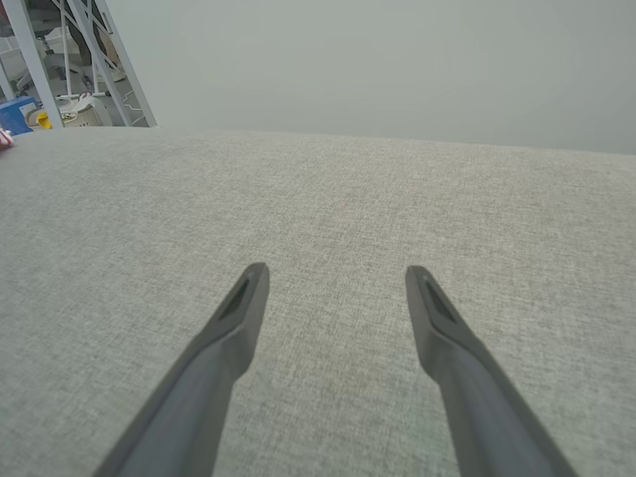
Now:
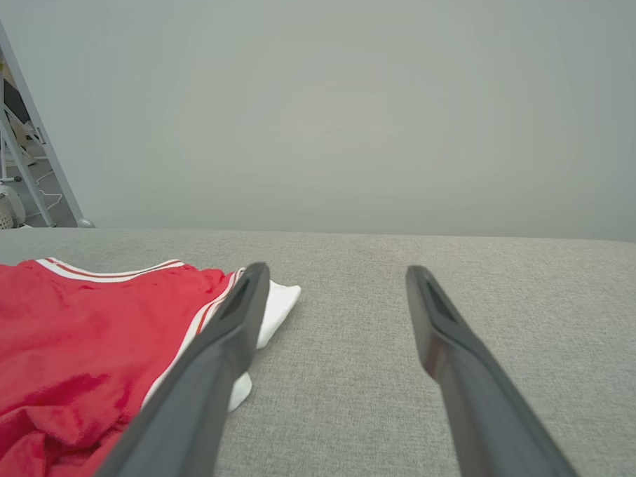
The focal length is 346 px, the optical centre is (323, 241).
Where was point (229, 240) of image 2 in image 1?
[324, 142]
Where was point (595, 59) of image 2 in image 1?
out of view
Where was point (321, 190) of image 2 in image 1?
[447, 88]
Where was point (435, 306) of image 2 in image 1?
on the gripper
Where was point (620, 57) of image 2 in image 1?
out of view
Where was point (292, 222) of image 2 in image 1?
[397, 136]
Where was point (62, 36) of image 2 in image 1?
out of view
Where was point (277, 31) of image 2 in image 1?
out of view
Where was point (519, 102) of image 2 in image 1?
out of view
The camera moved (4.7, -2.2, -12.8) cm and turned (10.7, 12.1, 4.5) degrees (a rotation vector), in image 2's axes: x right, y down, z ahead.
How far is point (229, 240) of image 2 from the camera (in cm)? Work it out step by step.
Same point in image 1: (324, 142)
Lens distortion: small
Without the rotation = (324, 142) rotated by (-10.7, -12.1, -4.5) degrees = (246, 211)
Shift in y = 211 − 240 = -29 px
Pixels from centre = 211 − 241 = -30 px
Depth = (focal length × move down − pixels from centre × move ahead) ÷ shift = (346 × (-2.2) − (-30) × (-12.8)) ÷ (-29) = (-761.2 − 384) ÷ (-29) = -1145.2 ÷ (-29) = 39.5 cm
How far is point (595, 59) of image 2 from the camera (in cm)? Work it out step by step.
Same point in image 1: out of view, so can't triangulate
Depth ≈ 41.3 cm
